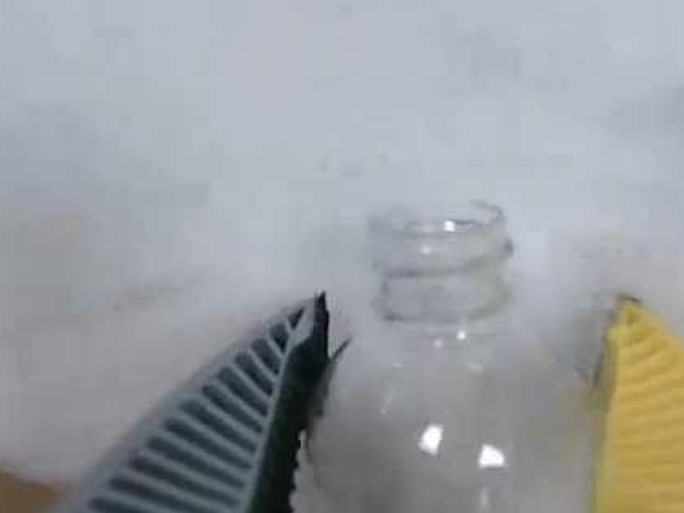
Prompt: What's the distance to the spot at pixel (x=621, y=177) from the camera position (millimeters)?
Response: 115 mm.

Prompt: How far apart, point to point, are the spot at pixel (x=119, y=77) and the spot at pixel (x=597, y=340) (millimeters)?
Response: 87 mm.

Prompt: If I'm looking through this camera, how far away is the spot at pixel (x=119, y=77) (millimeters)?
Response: 117 mm.

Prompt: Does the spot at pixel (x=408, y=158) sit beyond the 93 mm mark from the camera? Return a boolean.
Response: True

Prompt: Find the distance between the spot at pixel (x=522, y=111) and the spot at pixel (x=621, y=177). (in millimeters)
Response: 20 mm.

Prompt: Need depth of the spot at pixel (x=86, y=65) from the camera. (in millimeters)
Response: 117 mm.

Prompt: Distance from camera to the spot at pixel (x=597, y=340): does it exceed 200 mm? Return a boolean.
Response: False

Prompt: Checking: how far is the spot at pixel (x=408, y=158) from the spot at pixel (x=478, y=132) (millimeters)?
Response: 12 mm.

